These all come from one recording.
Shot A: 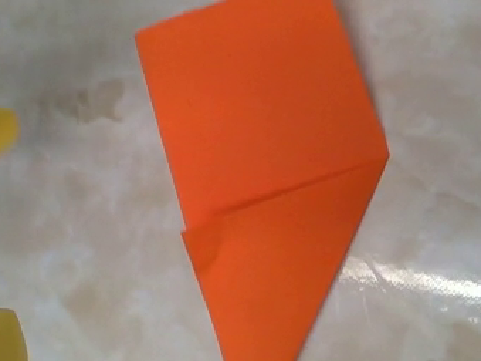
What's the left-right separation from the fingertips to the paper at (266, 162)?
left 1.2 centimeters
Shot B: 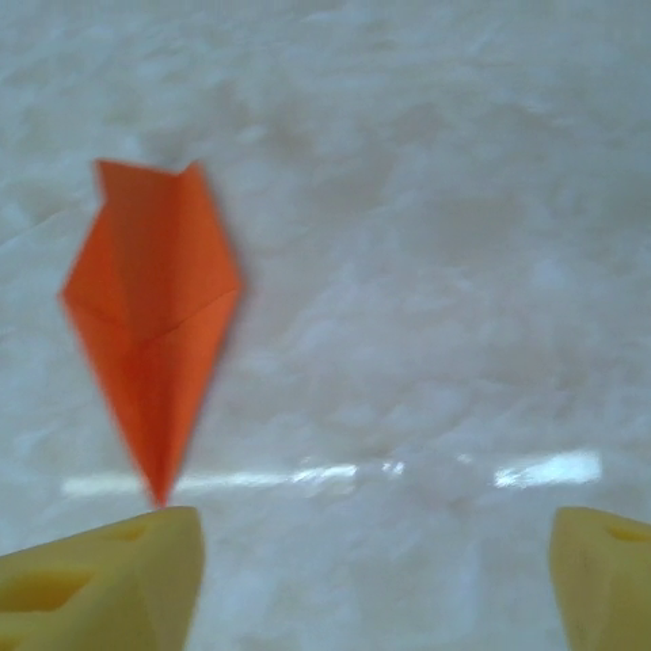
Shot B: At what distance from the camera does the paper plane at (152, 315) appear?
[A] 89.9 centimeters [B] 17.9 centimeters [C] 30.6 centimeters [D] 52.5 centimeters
C
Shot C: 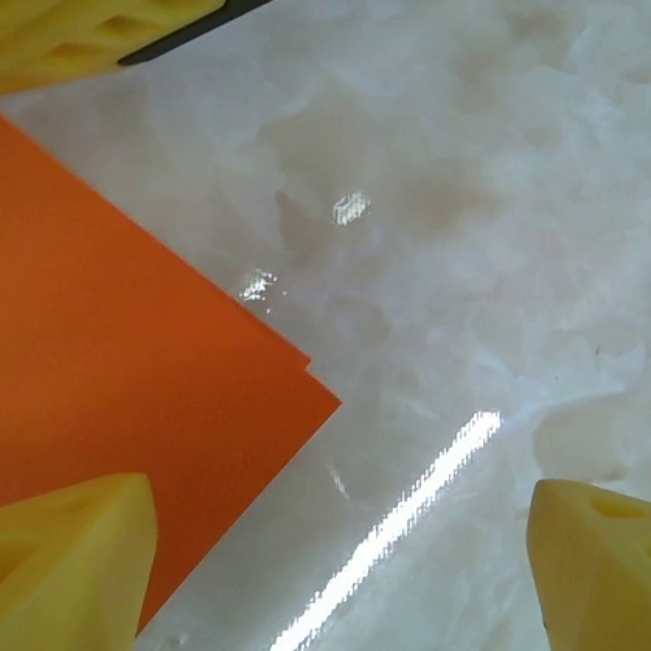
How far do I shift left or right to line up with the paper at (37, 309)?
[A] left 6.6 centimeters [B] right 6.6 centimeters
A
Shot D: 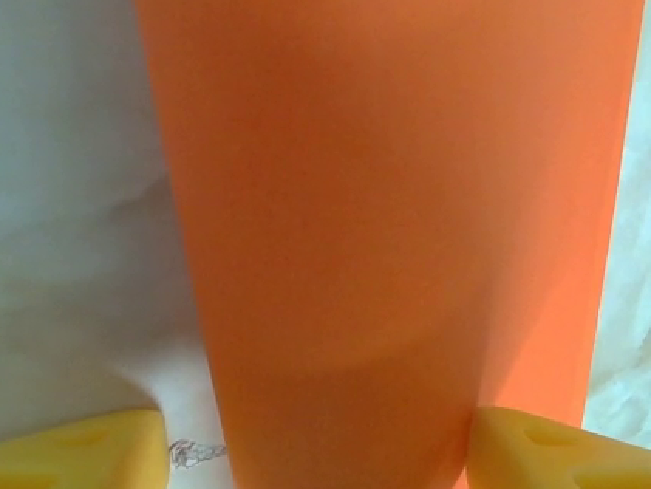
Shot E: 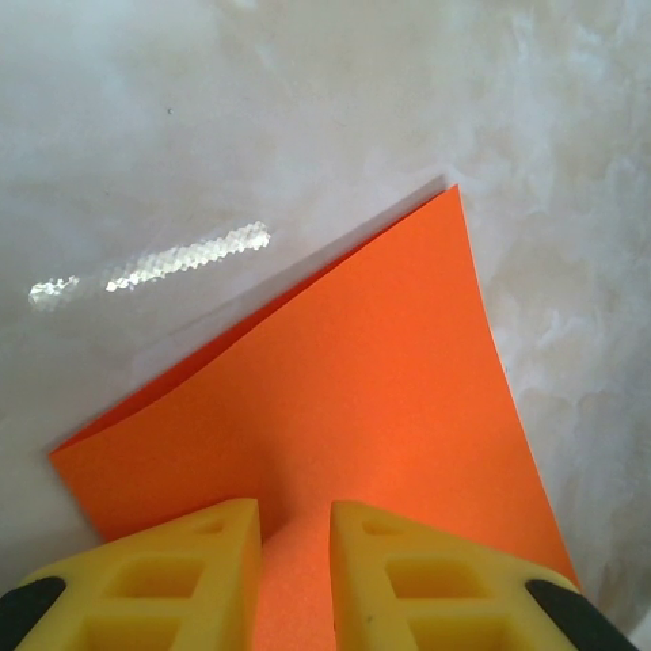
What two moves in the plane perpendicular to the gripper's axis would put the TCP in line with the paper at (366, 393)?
right 1.5 centimeters, then up 1.3 centimeters
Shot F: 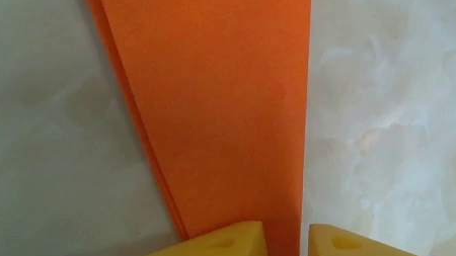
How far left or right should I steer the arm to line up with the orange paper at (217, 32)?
left 1.4 centimeters
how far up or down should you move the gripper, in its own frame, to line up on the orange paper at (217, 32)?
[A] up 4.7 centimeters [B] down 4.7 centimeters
A
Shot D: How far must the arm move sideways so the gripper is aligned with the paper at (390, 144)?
right 0.9 centimeters
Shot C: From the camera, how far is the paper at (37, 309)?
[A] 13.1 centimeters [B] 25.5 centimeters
A
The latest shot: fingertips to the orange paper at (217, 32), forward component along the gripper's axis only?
1.3 centimeters
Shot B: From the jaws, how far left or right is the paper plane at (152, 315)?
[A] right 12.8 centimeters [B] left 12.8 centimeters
B
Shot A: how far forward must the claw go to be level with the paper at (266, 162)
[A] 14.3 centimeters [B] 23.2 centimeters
A
